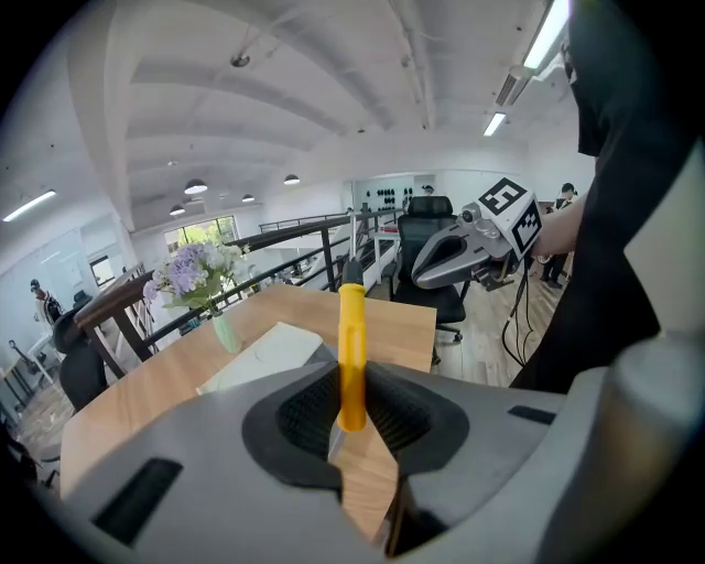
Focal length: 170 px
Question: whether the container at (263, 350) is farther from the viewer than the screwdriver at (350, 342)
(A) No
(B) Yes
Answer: B

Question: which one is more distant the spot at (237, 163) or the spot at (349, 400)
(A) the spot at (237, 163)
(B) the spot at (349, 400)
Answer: A

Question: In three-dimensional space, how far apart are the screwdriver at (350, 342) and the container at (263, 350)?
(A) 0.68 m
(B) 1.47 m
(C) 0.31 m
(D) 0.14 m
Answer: C

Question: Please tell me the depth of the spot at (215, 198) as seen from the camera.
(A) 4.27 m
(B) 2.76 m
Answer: A

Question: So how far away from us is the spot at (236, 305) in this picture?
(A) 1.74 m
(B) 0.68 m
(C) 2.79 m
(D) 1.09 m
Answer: B

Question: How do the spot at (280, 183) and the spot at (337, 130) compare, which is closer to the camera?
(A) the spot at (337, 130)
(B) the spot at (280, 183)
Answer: A

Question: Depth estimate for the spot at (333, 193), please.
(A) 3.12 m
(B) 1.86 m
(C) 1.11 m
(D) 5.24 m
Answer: D

